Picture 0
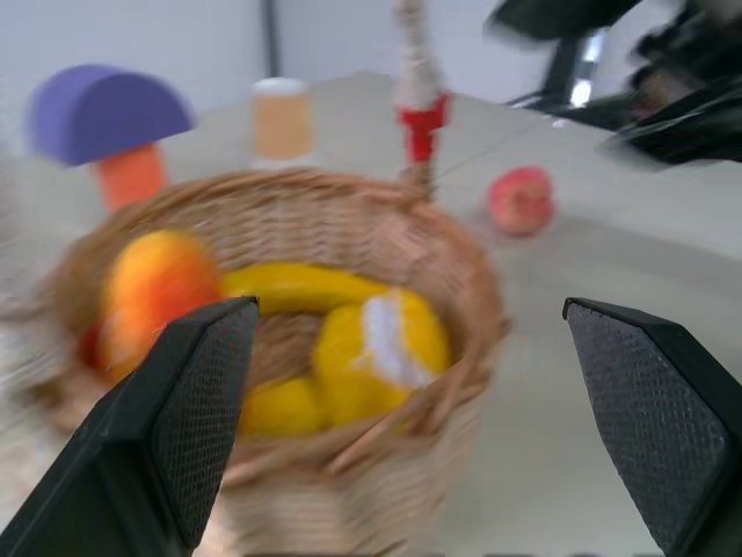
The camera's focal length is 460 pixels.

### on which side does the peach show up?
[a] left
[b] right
[b]

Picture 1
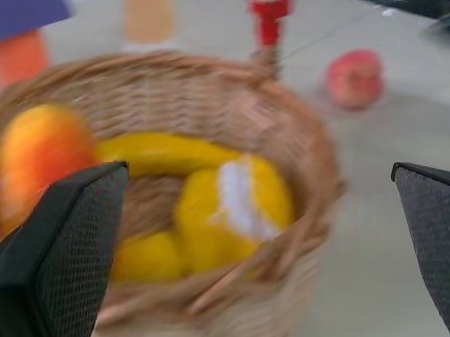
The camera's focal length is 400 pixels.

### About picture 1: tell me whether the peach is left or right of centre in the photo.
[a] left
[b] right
[b]

